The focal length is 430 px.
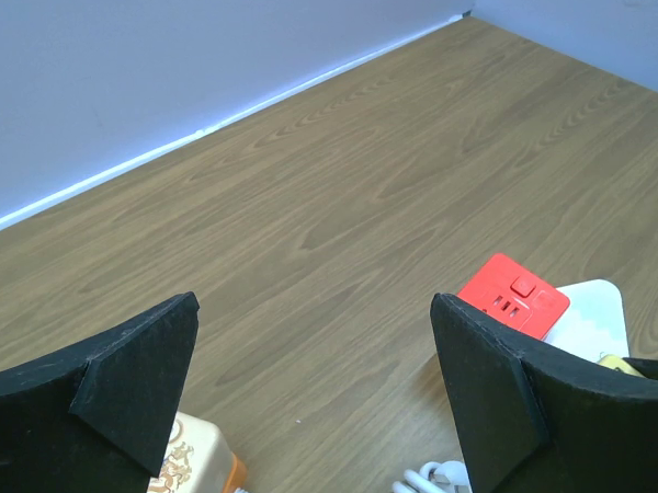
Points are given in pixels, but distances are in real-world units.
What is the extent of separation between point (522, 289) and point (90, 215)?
0.446 meters

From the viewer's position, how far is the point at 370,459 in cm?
31.0

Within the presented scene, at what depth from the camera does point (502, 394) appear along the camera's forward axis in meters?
0.091

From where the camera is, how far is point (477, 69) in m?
0.651

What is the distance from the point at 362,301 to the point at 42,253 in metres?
0.336

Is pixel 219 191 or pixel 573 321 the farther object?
pixel 219 191

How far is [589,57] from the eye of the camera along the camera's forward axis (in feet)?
2.202

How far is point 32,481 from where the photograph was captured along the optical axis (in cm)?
6.9

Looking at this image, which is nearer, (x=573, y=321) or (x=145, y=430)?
(x=145, y=430)

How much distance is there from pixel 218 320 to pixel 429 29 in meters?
0.629

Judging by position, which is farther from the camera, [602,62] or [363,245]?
[602,62]

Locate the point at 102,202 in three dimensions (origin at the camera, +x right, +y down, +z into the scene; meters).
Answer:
(-0.260, -0.051, 0.491)

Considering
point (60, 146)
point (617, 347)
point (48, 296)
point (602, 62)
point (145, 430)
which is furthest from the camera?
point (602, 62)

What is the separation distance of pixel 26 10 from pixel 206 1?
0.586ft

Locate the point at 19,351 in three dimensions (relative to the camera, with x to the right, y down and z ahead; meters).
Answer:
(-0.273, 0.092, 0.374)

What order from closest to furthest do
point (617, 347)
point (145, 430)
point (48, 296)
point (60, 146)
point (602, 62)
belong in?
point (145, 430), point (617, 347), point (48, 296), point (60, 146), point (602, 62)

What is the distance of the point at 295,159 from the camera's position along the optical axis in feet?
1.732

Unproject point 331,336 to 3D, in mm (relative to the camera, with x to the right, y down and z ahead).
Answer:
(2, 79, 374)

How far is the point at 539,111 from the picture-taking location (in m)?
0.578

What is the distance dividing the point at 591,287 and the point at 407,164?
0.247 m

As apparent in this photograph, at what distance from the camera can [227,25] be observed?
523mm

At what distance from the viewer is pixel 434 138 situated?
21.51 inches

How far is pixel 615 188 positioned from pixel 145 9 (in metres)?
0.551
